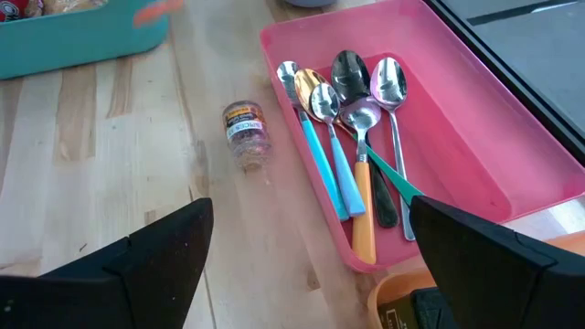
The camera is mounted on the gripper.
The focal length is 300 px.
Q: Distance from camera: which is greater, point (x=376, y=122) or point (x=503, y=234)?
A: Point (x=376, y=122)
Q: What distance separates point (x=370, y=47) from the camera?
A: ~36.4 centimetres
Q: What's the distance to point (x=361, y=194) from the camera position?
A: ~26.5 centimetres
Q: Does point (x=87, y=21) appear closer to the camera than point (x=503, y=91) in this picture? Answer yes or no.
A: No
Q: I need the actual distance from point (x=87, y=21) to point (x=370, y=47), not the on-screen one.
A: ~32.5 centimetres
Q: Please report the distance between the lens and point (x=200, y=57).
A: ~38.0 centimetres
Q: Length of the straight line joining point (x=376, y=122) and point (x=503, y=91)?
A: ~11.3 centimetres
